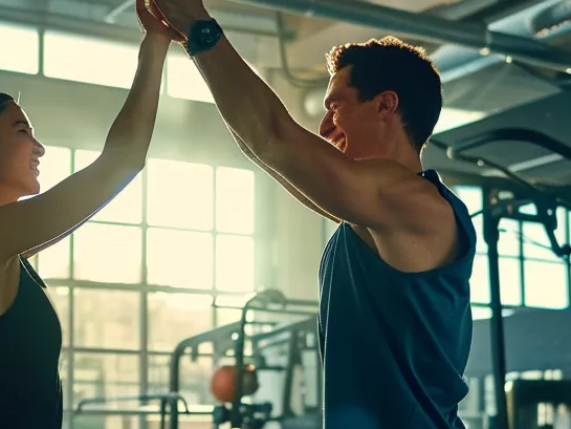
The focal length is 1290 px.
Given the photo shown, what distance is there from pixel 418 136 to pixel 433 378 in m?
0.41

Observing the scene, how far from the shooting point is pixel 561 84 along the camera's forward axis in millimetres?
10594

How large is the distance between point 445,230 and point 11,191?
0.70m

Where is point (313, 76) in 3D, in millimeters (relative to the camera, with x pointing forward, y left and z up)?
(11121, -239, 1194)

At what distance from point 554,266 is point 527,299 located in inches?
21.2

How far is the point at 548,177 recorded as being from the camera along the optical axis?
11976 mm

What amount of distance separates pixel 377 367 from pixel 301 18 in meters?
9.27

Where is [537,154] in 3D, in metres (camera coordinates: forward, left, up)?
(10.39, -2.00, 0.48)

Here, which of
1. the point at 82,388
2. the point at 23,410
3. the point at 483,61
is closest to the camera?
the point at 23,410

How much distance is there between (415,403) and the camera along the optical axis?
2.00m

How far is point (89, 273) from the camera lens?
10761 millimetres

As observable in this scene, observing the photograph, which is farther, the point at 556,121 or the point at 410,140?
the point at 556,121

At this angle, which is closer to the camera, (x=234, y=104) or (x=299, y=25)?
(x=234, y=104)

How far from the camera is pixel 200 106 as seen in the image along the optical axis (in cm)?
1108

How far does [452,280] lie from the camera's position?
205 cm

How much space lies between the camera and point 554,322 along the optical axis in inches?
329

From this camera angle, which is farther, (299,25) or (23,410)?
(299,25)

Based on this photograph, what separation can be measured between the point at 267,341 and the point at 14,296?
10.2 m

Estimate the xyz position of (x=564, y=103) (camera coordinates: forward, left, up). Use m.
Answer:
(9.54, -2.03, 0.81)

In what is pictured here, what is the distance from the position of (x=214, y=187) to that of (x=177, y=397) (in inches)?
152

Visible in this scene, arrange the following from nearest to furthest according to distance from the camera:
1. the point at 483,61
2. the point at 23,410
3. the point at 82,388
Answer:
1. the point at 23,410
2. the point at 483,61
3. the point at 82,388

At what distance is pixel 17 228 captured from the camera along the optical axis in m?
1.84

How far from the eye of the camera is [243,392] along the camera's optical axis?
29.0 ft
